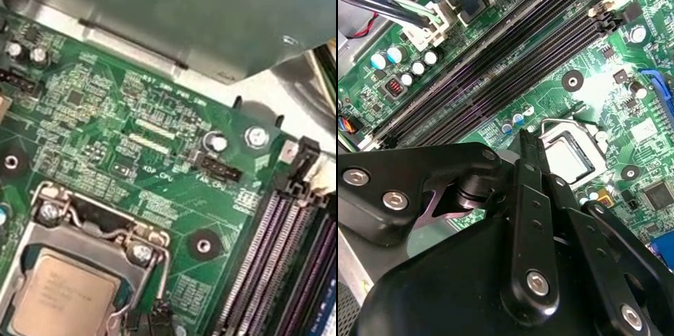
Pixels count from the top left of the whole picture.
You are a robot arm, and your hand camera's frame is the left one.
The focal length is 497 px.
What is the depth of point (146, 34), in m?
0.167
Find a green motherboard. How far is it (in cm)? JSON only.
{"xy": [97, 125], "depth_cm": 17.9}
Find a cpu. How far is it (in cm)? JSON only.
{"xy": [56, 298], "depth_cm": 17.2}
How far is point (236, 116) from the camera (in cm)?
18.0
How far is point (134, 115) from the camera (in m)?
0.179
